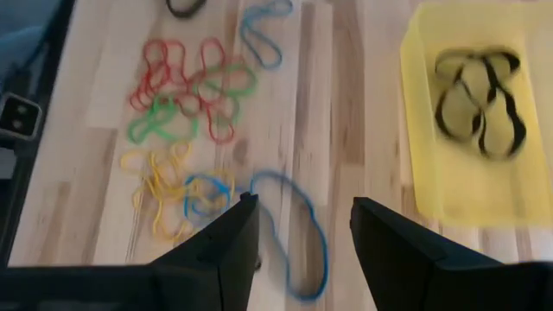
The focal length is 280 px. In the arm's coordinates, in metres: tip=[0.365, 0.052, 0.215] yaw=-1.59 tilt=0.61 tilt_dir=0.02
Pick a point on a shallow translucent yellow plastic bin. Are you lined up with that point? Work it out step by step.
Shallow translucent yellow plastic bin: pixel (475, 190)
Going straight down, the gripper lands at: (296, 221)
Error right in the picture ≈ 0.214 m
Error up in the picture ≈ 0.035 m
Picture right, in the arm's axes = (cos(yaw), sin(yaw)) = (cos(-1.59), sin(-1.59)) = (-0.019, -1.000)
Picture up, in the arm's axes = (-sin(yaw), cos(yaw)) = (1.000, -0.019)
Move = error right * picture right + error up * picture up = 0.214 * (-0.019, -1.000) + 0.035 * (1.000, -0.019) = (0.031, -0.215) m
Goal = tip + move = (0.365, 0.052) + (0.031, -0.215) = (0.396, -0.163) m
Length of the move = sqrt(0.031^2 + (-0.215)^2) = 0.217 m
Lined up (within 0.02 m)? 0.217 >= 0.02, so no
